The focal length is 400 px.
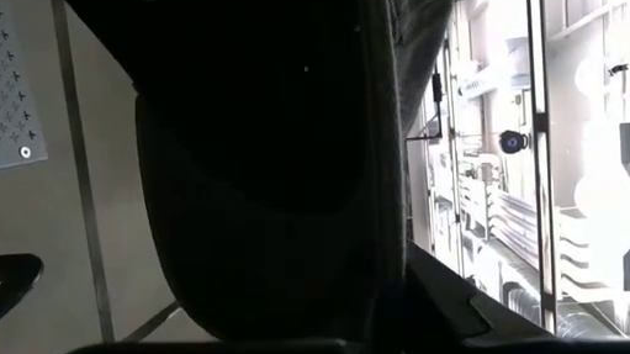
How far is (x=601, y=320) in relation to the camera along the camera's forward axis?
3.018m

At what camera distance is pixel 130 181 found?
84.68 inches

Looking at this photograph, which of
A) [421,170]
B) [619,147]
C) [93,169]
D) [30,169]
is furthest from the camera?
[421,170]

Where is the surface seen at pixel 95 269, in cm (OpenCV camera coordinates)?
(-96.6, 41.1, 184.2)

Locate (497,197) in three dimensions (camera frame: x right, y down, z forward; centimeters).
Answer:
(195.3, 22.4, 408.8)

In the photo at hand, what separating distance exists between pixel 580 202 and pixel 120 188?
2976mm

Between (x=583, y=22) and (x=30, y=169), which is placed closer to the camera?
(x=30, y=169)

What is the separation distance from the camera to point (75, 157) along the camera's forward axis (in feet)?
5.892

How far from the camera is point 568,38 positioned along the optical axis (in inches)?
113.19

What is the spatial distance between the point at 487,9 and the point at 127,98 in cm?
340.9

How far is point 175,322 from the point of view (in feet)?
8.060

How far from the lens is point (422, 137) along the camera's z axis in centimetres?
473.1

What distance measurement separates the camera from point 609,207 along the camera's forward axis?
2.364 m

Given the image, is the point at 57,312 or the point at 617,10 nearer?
the point at 57,312

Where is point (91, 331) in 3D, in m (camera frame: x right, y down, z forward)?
(-0.954, 0.665, 1.781)

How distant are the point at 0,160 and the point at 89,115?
1.783m

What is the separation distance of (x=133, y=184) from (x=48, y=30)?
2.610ft

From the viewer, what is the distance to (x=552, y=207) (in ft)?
9.668

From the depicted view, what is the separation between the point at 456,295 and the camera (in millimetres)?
69

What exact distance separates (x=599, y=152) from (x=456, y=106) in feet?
7.372

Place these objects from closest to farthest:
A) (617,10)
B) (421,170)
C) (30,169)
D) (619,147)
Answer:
1. (30,169)
2. (619,147)
3. (617,10)
4. (421,170)

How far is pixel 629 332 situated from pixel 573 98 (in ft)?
6.056

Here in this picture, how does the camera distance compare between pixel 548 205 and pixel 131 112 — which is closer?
pixel 131 112
